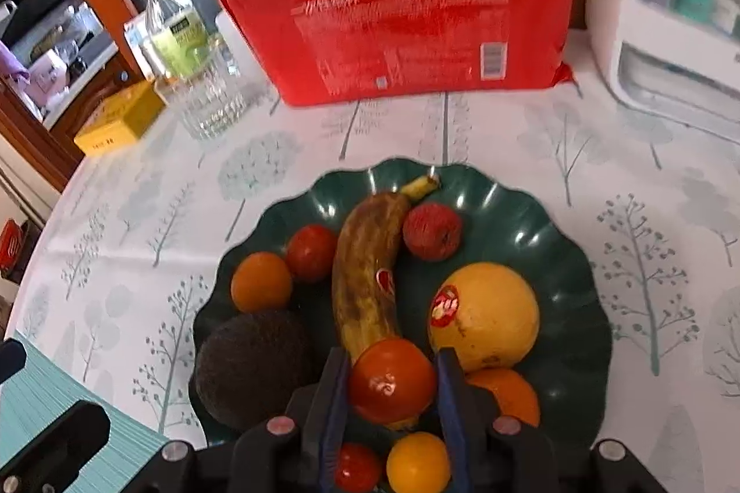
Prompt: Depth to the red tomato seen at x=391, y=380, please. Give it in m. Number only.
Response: 0.106

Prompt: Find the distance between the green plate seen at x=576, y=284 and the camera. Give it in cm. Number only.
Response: 17.6

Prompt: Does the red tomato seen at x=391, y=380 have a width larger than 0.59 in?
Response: Yes.

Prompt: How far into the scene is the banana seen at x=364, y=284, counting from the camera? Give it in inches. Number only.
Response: 7.1

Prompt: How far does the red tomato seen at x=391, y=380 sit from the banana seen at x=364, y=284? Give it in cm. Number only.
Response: 7.9

